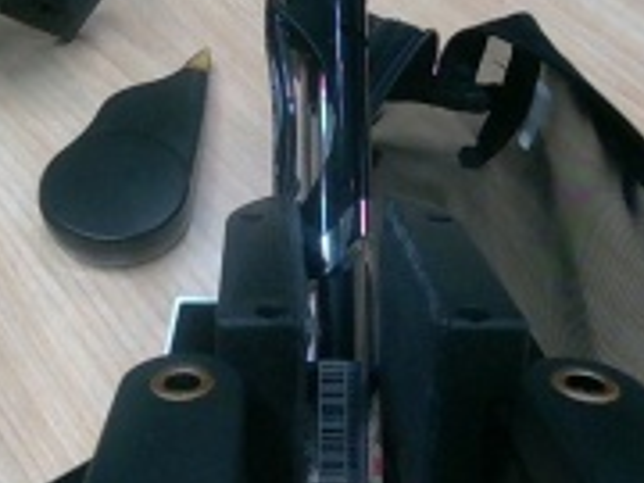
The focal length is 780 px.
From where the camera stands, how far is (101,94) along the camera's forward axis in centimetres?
29.2

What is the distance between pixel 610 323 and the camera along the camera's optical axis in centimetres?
25.5

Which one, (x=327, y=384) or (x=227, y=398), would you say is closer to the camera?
(x=227, y=398)

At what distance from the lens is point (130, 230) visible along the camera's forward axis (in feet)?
0.78

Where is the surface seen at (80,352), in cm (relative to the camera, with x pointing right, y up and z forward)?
(-7.3, -3.3, 22.9)

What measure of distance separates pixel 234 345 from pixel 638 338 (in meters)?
0.21

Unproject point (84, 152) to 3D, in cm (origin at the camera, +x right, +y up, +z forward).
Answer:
(-7.9, 3.0, 25.3)

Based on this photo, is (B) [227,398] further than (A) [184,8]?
No

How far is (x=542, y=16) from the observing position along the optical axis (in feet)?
1.14

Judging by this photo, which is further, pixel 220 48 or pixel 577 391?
pixel 220 48

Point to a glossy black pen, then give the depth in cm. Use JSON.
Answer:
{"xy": [320, 91], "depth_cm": 12.1}

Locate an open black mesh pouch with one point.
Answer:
(592, 209)

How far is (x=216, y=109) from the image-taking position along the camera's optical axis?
29.4 cm

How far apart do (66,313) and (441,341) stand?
0.604 feet

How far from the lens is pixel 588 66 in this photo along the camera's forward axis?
330mm

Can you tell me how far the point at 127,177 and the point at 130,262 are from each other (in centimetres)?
2.8

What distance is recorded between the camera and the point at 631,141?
7.60 inches

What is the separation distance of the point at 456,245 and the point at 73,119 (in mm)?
224

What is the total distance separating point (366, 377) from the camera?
102 mm
